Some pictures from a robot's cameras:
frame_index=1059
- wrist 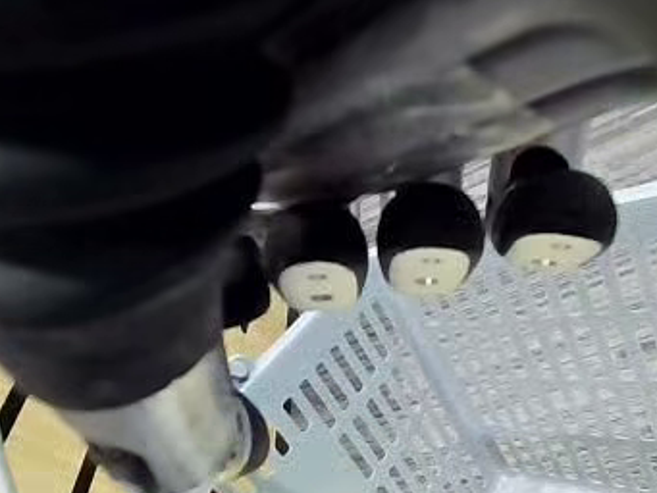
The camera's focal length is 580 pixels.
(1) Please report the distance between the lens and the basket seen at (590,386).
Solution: 11.8 in
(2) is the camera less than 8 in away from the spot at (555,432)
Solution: No
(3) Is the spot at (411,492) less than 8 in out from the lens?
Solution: No
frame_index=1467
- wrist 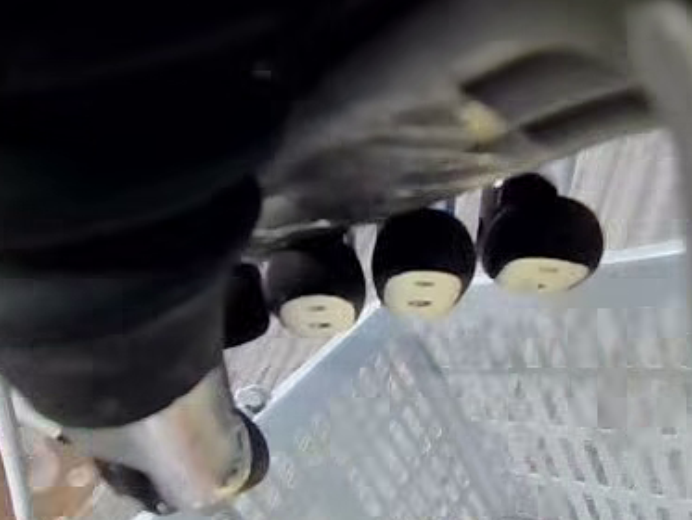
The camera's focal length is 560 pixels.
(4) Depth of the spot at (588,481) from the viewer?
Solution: 12.7 in
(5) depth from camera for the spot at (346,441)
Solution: 12.1 in
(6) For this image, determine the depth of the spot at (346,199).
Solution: 3.7 in
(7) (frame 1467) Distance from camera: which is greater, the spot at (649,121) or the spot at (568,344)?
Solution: The spot at (568,344)
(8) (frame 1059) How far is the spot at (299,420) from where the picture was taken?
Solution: 10.8 in
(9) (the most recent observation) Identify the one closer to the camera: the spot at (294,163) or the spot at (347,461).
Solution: The spot at (294,163)
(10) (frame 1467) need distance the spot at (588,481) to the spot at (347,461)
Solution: 5.6 in
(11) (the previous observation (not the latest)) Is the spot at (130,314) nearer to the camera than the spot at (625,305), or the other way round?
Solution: The spot at (130,314)
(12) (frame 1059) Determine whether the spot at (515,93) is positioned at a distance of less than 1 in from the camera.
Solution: No
